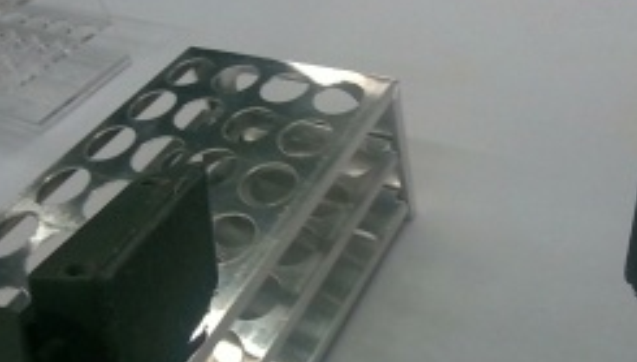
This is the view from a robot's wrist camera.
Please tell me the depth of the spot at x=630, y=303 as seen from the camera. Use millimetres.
204 millimetres, roughly.
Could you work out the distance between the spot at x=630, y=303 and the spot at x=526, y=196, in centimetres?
approx 6.7 centimetres
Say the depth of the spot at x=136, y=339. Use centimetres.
7.5 centimetres from the camera.
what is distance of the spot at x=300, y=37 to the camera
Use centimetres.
Close to 39.2 centimetres.
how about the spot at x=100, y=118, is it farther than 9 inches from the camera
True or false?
True.
